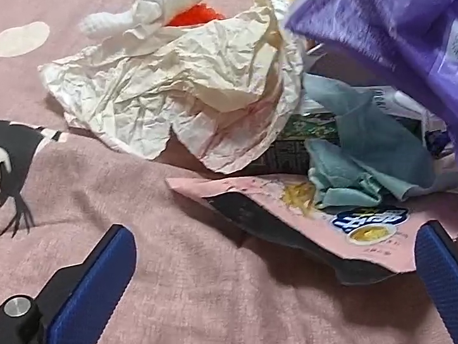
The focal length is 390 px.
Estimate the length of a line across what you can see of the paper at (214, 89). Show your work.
Real size: about 12.7 cm
Endpoints: (95, 132), (302, 58)
Size in pixels = sqrt((302 - 95)^2 + (132 - 58)^2) = 220 px
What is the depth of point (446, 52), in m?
0.142
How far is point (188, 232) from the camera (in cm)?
16.8
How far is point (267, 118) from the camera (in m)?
0.217
